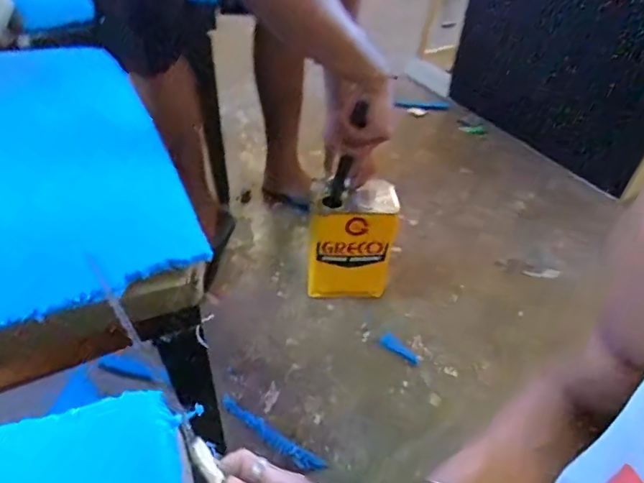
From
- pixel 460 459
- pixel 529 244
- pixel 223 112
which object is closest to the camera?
pixel 460 459

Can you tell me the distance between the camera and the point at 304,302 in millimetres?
975

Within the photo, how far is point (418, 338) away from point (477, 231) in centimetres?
36.3

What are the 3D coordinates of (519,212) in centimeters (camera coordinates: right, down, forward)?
(46.5, -6.9, 112.8)

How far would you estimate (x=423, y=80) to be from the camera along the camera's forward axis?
1.612m

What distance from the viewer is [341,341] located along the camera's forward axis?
2.939 feet

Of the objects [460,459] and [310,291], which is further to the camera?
[310,291]

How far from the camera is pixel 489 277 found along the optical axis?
1034 mm

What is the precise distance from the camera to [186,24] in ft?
2.964

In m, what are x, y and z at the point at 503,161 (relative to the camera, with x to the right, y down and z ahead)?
(0.569, -0.251, 1.500)

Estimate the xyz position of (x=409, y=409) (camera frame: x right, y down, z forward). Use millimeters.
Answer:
(147, 283, 807)

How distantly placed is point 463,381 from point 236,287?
475 mm

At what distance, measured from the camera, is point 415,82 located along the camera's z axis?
5.272ft

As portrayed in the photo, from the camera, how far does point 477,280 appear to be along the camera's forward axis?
3.377ft

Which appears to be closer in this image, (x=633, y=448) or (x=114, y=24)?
(x=633, y=448)

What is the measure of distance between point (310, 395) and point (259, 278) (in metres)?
0.287

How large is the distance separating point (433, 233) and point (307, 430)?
0.569m

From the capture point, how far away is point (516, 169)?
1478 mm

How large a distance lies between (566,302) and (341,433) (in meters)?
0.541

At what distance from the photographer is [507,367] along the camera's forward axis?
33.55 inches

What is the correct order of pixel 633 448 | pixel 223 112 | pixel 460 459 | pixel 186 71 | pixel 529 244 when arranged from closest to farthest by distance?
pixel 633 448
pixel 460 459
pixel 186 71
pixel 529 244
pixel 223 112

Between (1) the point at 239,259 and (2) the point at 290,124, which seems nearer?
(1) the point at 239,259

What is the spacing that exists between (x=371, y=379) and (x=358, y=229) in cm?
26.6
